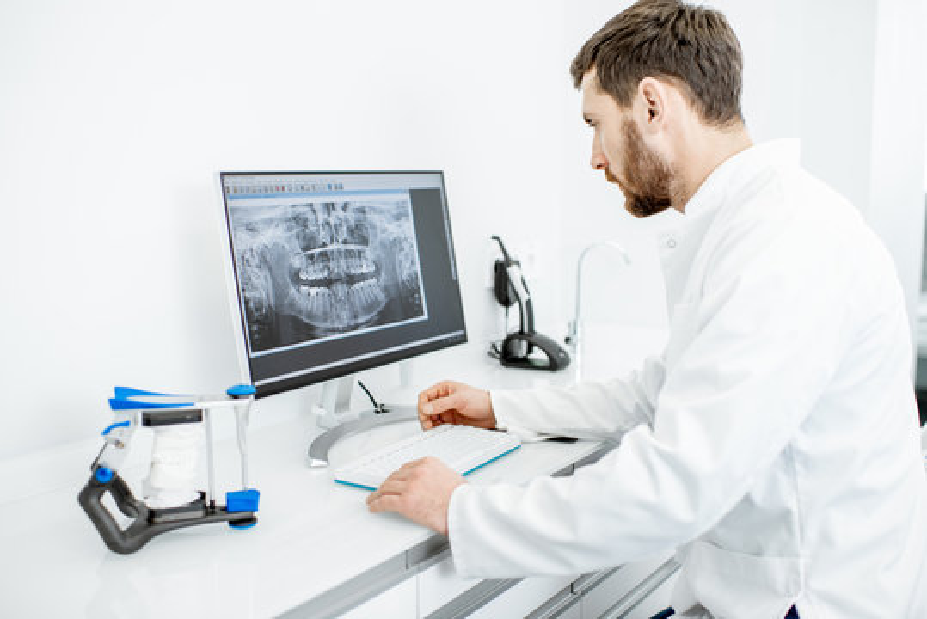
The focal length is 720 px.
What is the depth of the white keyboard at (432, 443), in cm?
124.5
